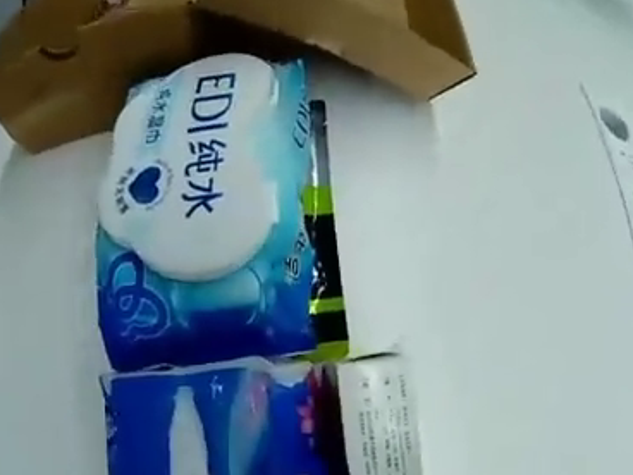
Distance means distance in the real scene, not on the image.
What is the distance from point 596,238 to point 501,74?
0.156m

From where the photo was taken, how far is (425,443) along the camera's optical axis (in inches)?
6.41

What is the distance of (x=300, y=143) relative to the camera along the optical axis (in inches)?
6.77

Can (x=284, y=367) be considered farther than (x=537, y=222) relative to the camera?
No

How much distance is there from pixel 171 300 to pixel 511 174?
8.64 inches

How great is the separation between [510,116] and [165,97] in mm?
233

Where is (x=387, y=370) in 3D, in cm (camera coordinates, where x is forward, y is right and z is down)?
(11.8, 2.4, 4.6)

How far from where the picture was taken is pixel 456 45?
203 millimetres

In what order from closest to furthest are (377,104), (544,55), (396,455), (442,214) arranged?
1. (396,455)
2. (442,214)
3. (377,104)
4. (544,55)

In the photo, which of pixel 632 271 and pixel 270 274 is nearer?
pixel 270 274

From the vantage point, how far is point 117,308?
125 millimetres

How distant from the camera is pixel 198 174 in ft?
0.431

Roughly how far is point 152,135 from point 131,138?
1.0 cm

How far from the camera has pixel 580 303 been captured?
0.639 feet

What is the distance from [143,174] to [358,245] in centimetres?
11.7

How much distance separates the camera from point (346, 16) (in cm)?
15.5

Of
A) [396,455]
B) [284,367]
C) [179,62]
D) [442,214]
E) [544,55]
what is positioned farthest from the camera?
[544,55]

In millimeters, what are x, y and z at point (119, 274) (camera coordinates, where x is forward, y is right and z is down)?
(127, -77, 10)

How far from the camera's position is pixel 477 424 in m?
0.167

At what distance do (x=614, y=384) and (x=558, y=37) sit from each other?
365 mm

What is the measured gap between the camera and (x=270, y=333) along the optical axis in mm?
136

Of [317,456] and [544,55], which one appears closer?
[317,456]

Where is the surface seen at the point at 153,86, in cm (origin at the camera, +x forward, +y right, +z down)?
(15.1, -7.9, -7.4)
